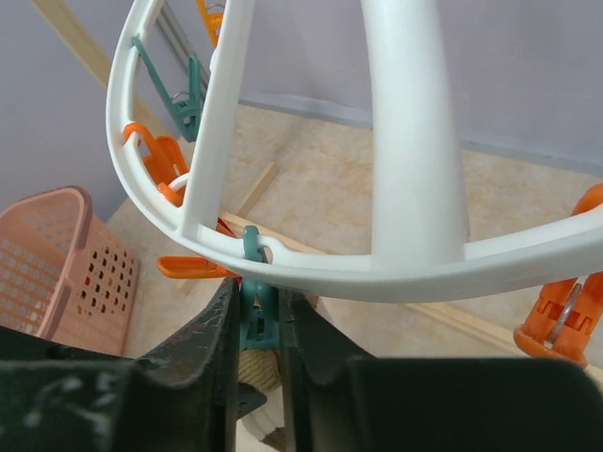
pixel 283,261/pixel 0,232 farther from lens ... pixel 0,232
pixel 127,78/pixel 156,238 farther from lens ... pixel 156,238
pixel 317,354/pixel 249,113 farther from lens ... pixel 249,113
